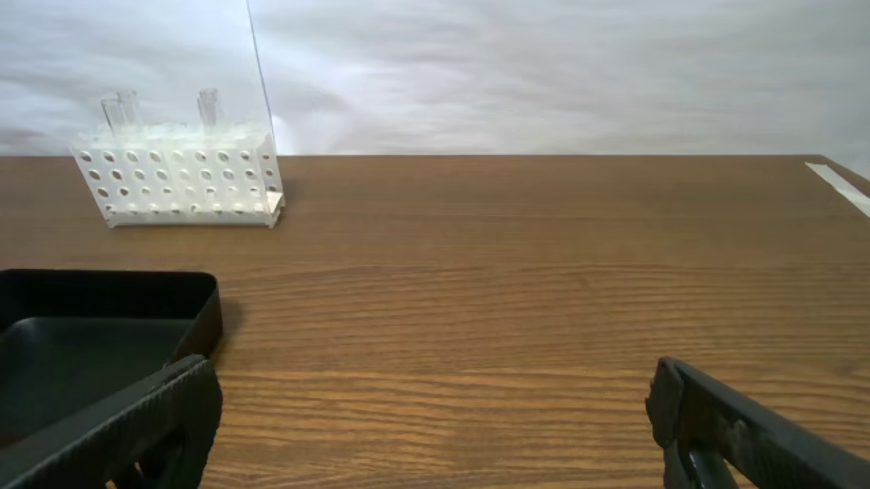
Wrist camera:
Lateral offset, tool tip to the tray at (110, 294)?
10.2 inches left.
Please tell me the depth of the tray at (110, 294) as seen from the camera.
Approximately 13.2 inches.
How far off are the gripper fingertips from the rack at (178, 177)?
Approximately 17.1 inches.
